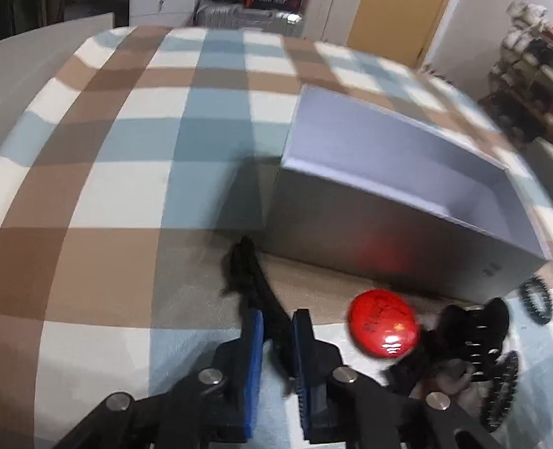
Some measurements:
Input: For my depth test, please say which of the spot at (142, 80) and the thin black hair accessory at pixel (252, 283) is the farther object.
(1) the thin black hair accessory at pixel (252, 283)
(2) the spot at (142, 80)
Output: (2) the spot at (142, 80)
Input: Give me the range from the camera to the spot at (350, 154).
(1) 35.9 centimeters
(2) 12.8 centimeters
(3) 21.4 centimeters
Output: (3) 21.4 centimeters
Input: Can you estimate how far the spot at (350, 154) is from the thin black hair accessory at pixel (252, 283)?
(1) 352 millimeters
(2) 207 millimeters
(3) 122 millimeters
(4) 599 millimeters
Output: (3) 122 millimeters
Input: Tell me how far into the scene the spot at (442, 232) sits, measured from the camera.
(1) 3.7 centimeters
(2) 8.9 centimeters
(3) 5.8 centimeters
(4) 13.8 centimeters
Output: (4) 13.8 centimeters
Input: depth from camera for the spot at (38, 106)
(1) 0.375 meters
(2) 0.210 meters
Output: (2) 0.210 meters
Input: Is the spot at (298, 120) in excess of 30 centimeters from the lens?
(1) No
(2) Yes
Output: (1) No
